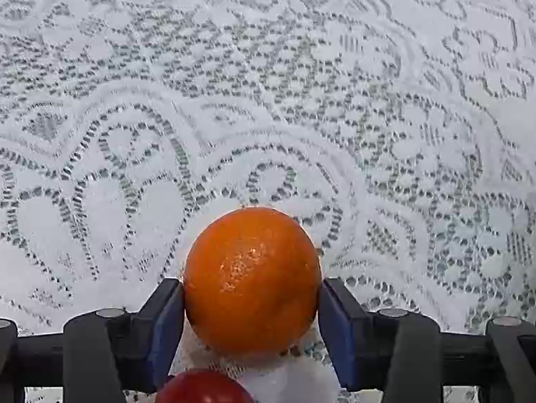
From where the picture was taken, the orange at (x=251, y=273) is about 139 millimeters away.
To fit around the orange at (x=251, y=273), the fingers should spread 39 millimeters.
